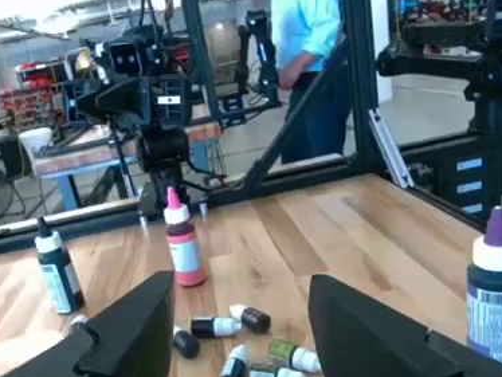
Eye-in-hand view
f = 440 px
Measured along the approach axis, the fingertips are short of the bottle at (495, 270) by 6.2 inches.
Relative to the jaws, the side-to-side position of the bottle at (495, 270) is 6.9 inches to the right.
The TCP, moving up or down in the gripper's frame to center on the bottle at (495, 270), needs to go 2.8 inches down.
